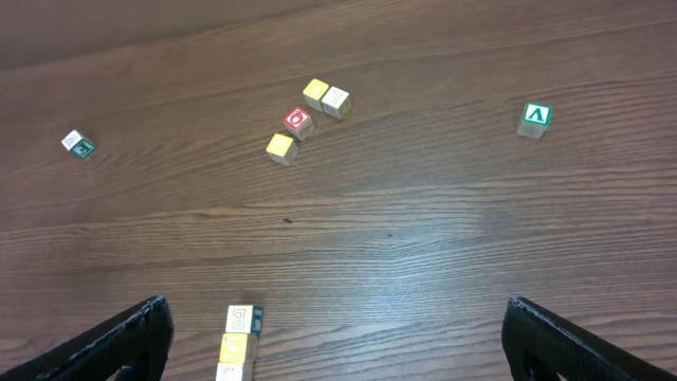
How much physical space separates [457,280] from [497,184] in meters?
0.13

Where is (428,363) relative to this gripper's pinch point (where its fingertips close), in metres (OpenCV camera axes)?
(0.099, 0.150, 0.267)

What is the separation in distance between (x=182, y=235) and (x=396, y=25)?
1.514 feet

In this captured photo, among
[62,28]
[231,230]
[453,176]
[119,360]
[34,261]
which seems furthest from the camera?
[62,28]

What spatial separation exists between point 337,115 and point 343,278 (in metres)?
0.23

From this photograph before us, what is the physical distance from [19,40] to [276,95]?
587 millimetres

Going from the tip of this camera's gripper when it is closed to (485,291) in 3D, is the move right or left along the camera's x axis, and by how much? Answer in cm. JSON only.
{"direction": "right", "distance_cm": 16.5}

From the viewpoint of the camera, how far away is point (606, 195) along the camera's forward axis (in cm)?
38.9

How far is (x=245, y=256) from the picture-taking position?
452 mm

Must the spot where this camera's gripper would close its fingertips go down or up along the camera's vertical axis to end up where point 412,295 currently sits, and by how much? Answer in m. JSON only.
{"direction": "down", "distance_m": 0.087}

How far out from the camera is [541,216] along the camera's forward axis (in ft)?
1.30

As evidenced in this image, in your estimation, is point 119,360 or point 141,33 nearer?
point 119,360

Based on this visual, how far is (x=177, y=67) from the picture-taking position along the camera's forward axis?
62.5cm

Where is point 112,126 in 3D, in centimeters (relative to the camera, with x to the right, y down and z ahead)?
(-39.2, -11.0, 59.9)

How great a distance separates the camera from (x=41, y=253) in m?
0.52

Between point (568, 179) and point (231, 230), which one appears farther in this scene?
point (231, 230)

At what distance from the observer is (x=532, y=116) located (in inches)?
16.27

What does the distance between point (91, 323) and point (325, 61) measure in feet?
1.66

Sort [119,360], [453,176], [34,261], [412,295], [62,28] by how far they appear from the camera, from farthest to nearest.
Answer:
[62,28] → [34,261] → [453,176] → [412,295] → [119,360]

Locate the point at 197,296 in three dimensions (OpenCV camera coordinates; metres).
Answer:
(-0.179, 0.140, 0.444)

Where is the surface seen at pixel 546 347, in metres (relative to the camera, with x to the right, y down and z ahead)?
(0.047, 0.035, 0.076)

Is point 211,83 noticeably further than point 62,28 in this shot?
No

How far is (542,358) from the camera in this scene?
3.09 inches

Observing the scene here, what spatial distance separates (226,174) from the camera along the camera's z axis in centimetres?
50.9

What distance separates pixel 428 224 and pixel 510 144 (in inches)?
5.90

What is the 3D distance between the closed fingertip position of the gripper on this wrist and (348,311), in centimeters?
32.3

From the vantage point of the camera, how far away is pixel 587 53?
46.3 centimetres
